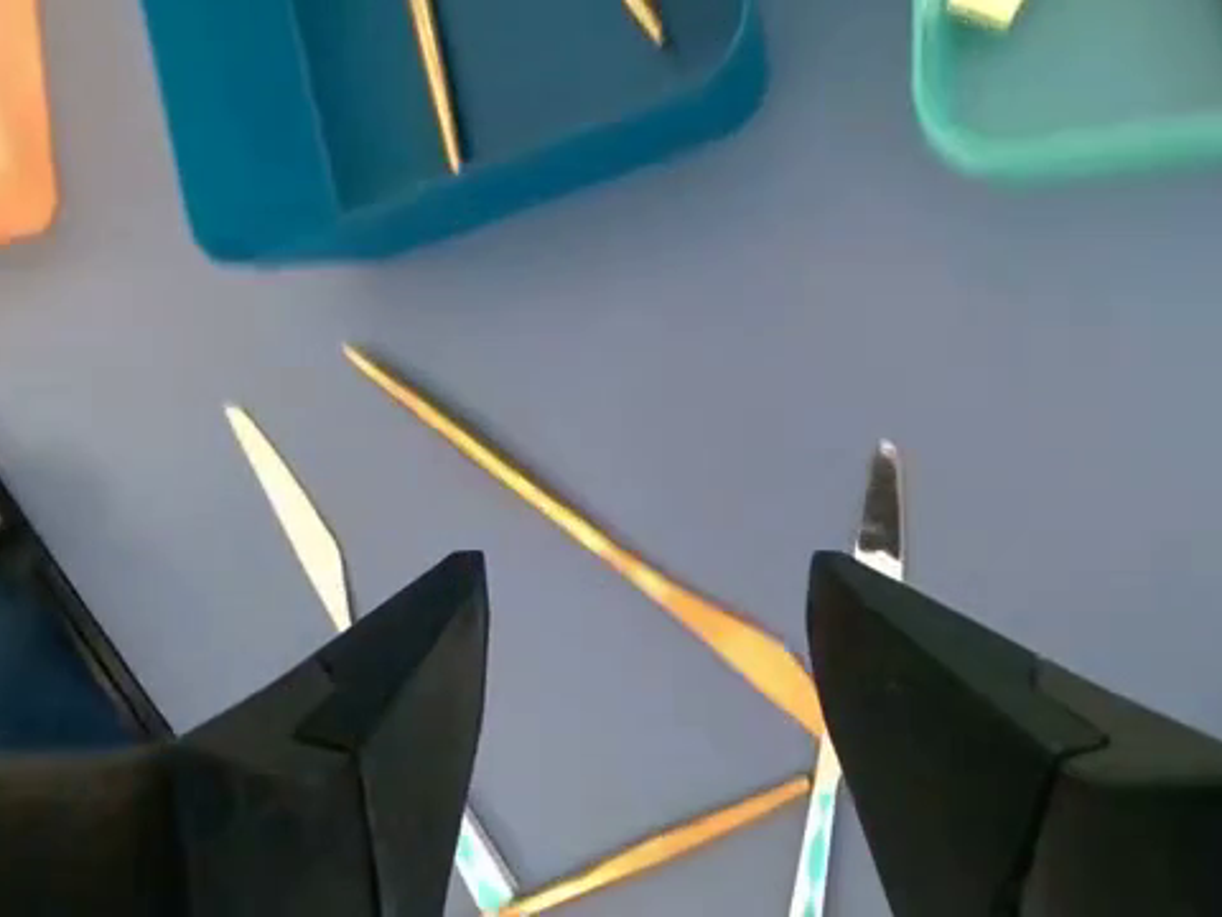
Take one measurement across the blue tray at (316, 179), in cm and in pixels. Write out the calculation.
Physical size ≈ 17.6 cm
Opposite edges: (171, 132), (721, 132)
Size in pixels = 721 − 171 = 550 px
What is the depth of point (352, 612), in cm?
35.3
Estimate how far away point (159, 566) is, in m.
0.403
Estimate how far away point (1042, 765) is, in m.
0.063
